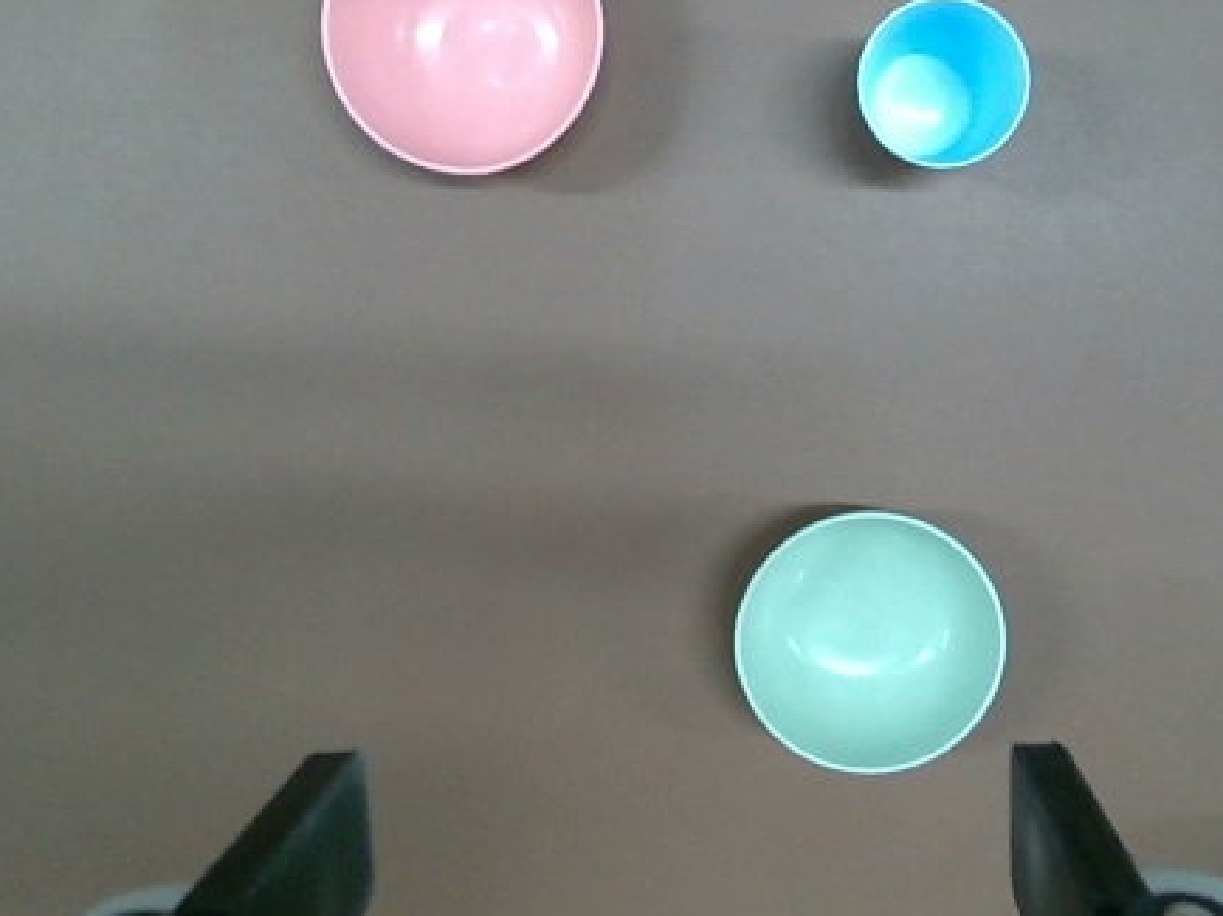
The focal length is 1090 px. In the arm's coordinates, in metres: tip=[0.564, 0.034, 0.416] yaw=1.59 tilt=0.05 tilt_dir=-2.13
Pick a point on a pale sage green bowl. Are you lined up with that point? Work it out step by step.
Pale sage green bowl: pixel (872, 644)
Going straight down, the gripper lands at: (769, 403)
Offset right in the image ≈ 0.052 m
Offset up in the image ≈ -0.132 m
Image right, in the arm's axes = (cos(yaw), sin(yaw)) = (cos(1.59), sin(1.59)) = (-0.019, 1.000)
Image up, in the arm's axes = (-sin(yaw), cos(yaw)) = (-1.000, -0.019)
Move = offset right · image right + offset up · image up = 0.052 · (-0.019, 1.000) + (-0.132) · (-1.000, -0.019) = (0.131, 0.055) m
Target = tip + move = (0.564, 0.034) + (0.131, 0.055) = (0.695, 0.089) m
Length of the move = √(0.131² + 0.055²) = 0.142 m
Lined up (within 0.02 m)? 0.142 ≥ 0.02, so no
